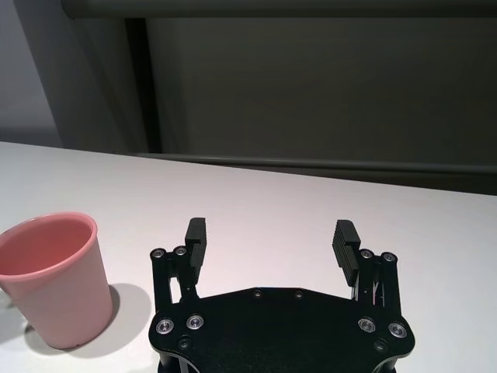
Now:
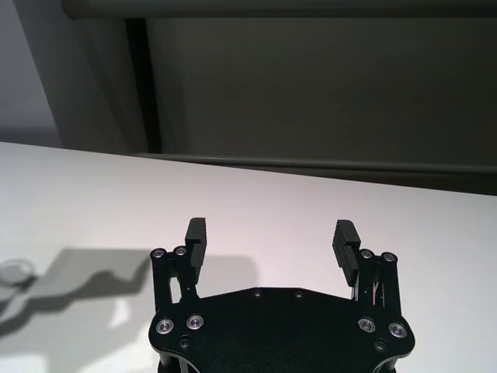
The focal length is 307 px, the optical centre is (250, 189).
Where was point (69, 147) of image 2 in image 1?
[69, 147]
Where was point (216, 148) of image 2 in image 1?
[216, 148]
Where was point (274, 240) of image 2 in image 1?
[274, 240]
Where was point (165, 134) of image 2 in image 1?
[164, 133]
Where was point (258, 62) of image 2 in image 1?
[258, 62]
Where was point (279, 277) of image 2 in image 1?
[279, 277]
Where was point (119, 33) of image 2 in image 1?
[119, 33]
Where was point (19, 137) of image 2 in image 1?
[18, 137]
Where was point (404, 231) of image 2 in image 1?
[404, 231]
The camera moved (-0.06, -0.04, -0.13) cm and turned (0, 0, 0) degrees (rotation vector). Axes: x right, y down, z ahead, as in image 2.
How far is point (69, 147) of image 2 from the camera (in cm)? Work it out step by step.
Match in image 1: (69, 147)
Lens distortion: small
Corrected for the turn = (69, 147) rotated by (0, 0, 0) degrees = (69, 147)
Shift in x = 69 - 69 = 0 px, too small to triangulate
Depth by eye ≈ 64.1 cm
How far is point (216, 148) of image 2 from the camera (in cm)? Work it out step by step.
Match in image 1: (216, 148)
Lens distortion: small
Corrected for the turn = (216, 148) rotated by (0, 0, 0) degrees = (216, 148)
Shift in x = 216 - 216 = 0 px, too small to triangulate
Depth by eye ≈ 98.6 cm
